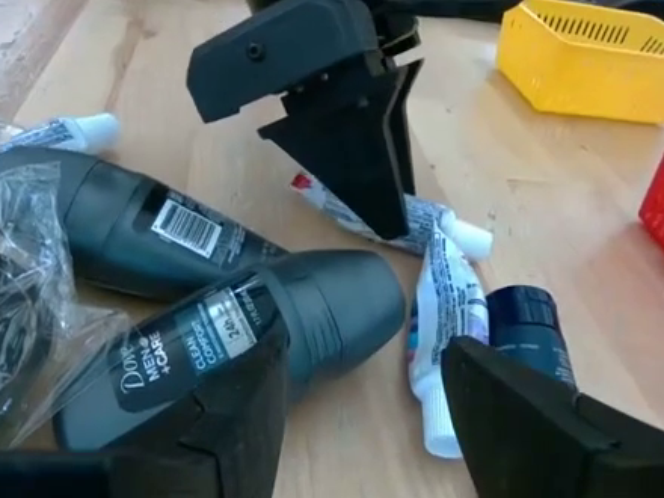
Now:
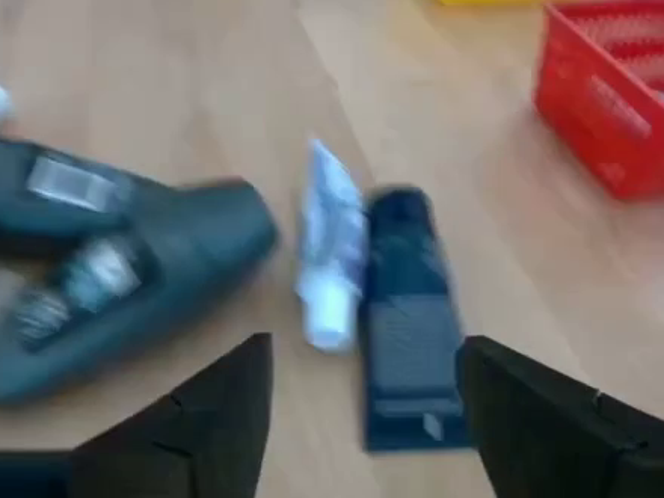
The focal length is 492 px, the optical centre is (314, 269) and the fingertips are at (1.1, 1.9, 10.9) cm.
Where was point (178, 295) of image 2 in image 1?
[294, 365]
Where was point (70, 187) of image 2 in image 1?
[187, 231]
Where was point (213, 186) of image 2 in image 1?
[344, 253]
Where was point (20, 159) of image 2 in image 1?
[141, 191]
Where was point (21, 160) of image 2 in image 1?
[143, 193]
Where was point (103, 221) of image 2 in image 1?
[218, 272]
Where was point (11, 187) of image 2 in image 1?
[126, 220]
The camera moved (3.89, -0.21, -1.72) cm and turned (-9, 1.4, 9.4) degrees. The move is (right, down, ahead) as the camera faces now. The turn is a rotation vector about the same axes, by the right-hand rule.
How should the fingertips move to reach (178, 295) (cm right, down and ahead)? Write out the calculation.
Match in image 1: (294, 365)
Lens distortion: small
Without the rotation = (294, 365) rotated by (9, -1.4, -9.4) degrees = (292, 290)
Shift in x = 292 - 178 = 114 px
Pixels from centre = 292 - 314 = -22 px
Depth = (focal length * move right - pixels from centre * move ahead) / shift = (492 * 3.89 - (-22) * (-1.72)) / 114 = (1913.88 - 37.84) / 114 = 1876.04 / 114 = 16.5 cm
Right of the camera = (x - centre x) * depth / focal length = (178 - 314) * 16.5 / 492 = -4.6 cm
Down from the camera = (y - centre y) * depth / focal length = (295 - 269) * 16.5 / 492 = 0.9 cm
From the fingertips = (right, down, depth) - fingertips = (-4.6, 0.9, 16.5) - (1.1, 1.9, 10.9) = (-5.7, -1.0, 5.6) cm
Between the fingers? no
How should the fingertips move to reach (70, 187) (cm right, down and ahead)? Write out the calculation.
Match in image 1: (187, 231)
Lens distortion: small
Without the rotation = (187, 231) rotated by (9, -1.4, -9.4) degrees = (160, 175)
Shift in x = 160 - 70 = 90 px
Pixels from centre = 160 - 314 = -154 px
Depth = (focal length * move right - pixels from centre * move ahead) / shift = (492 * 3.89 - (-154) * (-1.72)) / 90 = (1913.88 - 264.88) / 90 = 1649 / 90 = 18.3 cm
Right of the camera = (x - centre x) * depth / focal length = (70 - 314) * 18.3 / 492 = -9.1 cm
Down from the camera = (y - centre y) * depth / focal length = (187 - 269) * 18.3 / 492 = -3.1 cm
From the fingertips = (right, down, depth) - fingertips = (-9.1, -3.1, 18.3) - (1.1, 1.9, 10.9) = (-10.2, -5.0, 7.4) cm
Between the fingers? no
